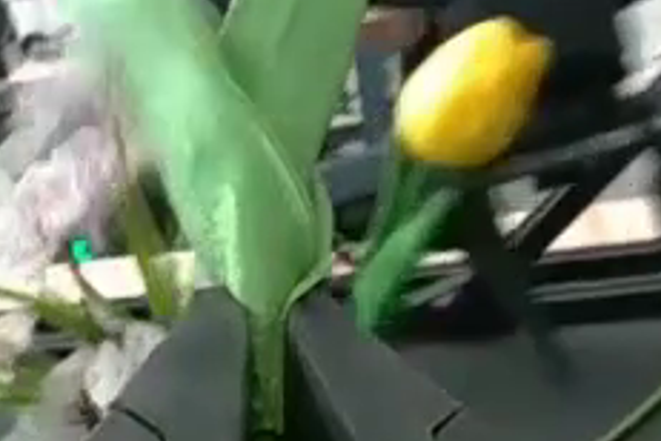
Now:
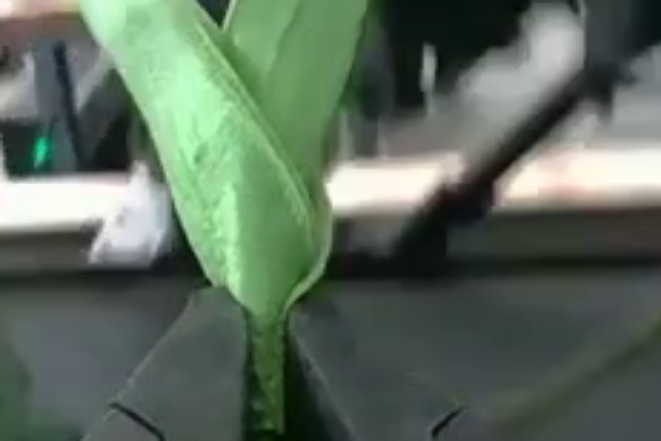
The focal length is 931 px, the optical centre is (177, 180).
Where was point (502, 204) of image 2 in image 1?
[548, 255]
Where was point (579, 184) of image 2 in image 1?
[615, 232]
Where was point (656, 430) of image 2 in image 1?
out of view
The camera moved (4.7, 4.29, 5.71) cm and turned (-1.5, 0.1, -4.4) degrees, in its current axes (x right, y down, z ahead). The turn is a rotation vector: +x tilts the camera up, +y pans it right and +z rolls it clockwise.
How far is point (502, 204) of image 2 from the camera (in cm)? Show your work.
In image 1: (548, 255)
Lens distortion: small
With the camera's turn undone = (548, 255) rotated by (1.5, -0.1, 4.4) degrees = (539, 259)
Disparity in y = 259 - 204 = 55 px
Pixels from centre = 259 - 180 = 79 px
Depth = (focal length × move down - pixels from centre × move ahead) / disparity = (931 × 4.29 - 79 × 5.71) / 55 = (3993.99 - 451.09) / 55 = 3542.9 / 55 = 64.4 cm
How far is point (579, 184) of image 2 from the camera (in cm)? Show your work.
In image 1: (615, 232)
Lens distortion: small
With the camera's turn undone = (615, 232) rotated by (1.5, -0.1, 4.4) degrees = (608, 241)
Disparity in y = 241 - 184 = 57 px
Pixels from centre = 241 - 180 = 61 px
Depth = (focal length × move down - pixels from centre × move ahead) / disparity = (931 × 4.29 - 61 × 5.71) / 57 = (3993.99 - 348.31) / 57 = 3645.68 / 57 = 64.0 cm
